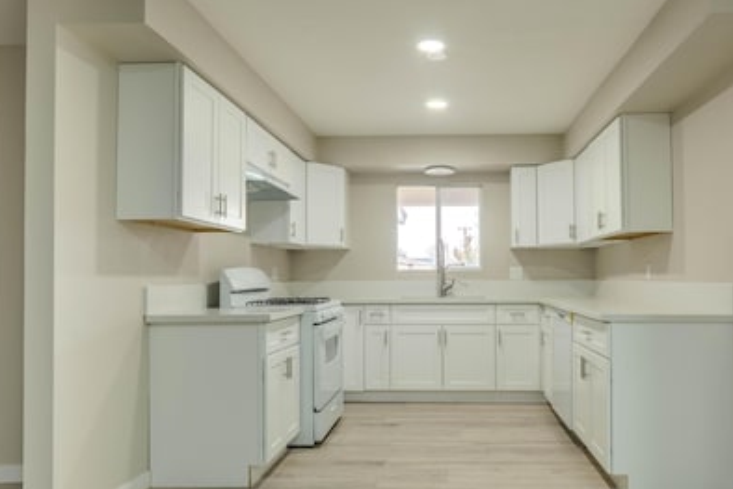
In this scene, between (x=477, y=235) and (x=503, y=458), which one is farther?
(x=477, y=235)

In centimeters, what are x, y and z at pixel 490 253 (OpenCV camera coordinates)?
(127, 10, 572)

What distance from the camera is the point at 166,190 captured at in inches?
116

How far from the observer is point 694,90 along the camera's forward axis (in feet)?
10.0

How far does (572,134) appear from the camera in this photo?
4.90m

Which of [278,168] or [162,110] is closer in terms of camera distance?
[162,110]

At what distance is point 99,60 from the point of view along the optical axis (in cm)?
288

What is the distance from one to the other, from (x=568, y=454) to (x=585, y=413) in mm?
334

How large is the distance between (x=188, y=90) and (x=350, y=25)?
881mm

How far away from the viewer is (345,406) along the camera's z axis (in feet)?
16.8

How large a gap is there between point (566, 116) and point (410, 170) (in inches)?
63.8

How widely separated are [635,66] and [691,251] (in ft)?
3.64

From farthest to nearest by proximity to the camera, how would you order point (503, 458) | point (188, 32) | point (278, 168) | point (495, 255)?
point (495, 255) > point (278, 168) > point (503, 458) > point (188, 32)

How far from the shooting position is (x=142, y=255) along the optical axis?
3207 mm

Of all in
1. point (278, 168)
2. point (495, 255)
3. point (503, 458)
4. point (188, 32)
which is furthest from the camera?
point (495, 255)

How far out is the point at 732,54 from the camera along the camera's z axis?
256 cm

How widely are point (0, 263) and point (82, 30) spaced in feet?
5.16

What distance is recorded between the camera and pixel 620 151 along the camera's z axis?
11.5 ft

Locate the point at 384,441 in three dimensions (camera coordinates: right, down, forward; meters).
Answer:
(0.14, 1.36, 3.94)

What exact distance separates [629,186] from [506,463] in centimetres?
187

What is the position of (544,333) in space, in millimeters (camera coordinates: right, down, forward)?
(1550, 775, 4825)

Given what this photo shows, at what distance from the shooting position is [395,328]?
203 inches

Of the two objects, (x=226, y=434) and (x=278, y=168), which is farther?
(x=278, y=168)
